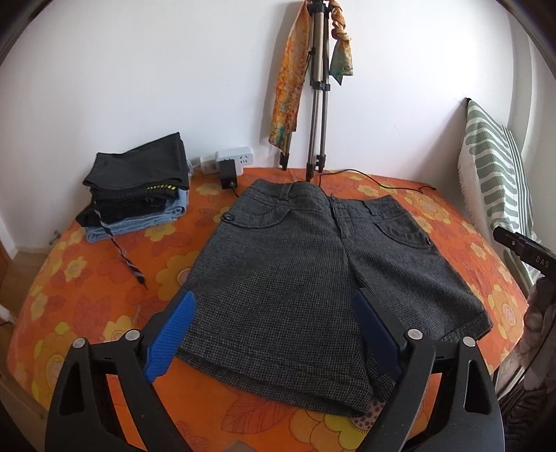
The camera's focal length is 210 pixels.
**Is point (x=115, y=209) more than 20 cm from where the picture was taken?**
Yes.

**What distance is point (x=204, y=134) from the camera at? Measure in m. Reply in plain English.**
The camera sees point (x=204, y=134) at a depth of 0.53 m.

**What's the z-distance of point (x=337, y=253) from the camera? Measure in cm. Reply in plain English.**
The z-distance from the camera to point (x=337, y=253) is 31 cm.

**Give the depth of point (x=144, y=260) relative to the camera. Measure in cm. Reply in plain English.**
The distance from the camera to point (x=144, y=260) is 31 cm.

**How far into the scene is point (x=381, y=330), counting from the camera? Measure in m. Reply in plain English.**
Measured from the camera, point (x=381, y=330) is 0.07 m away.

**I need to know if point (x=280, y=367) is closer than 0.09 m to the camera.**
No.

